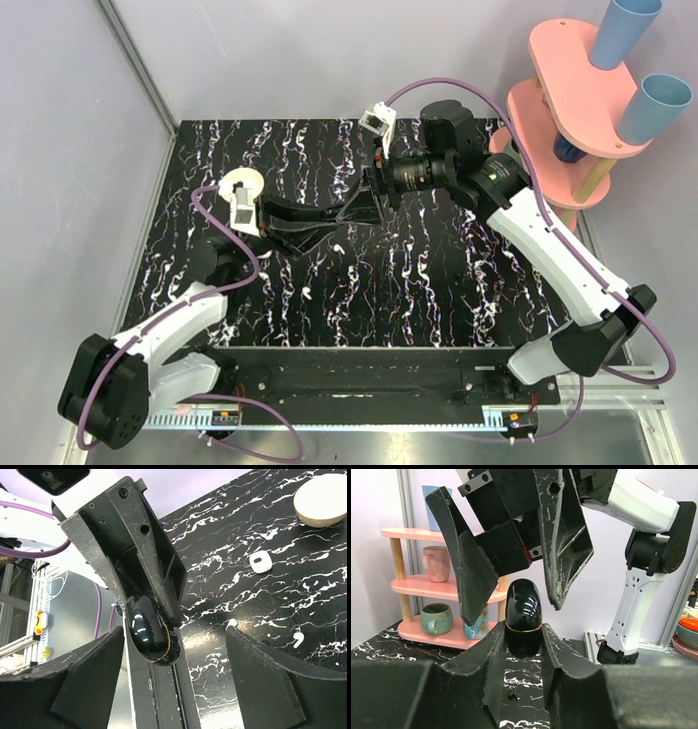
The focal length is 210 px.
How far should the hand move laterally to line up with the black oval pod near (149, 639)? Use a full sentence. To be in line with the black oval pod near (149, 639), the fingertips should slide 0.014 metres to the left.
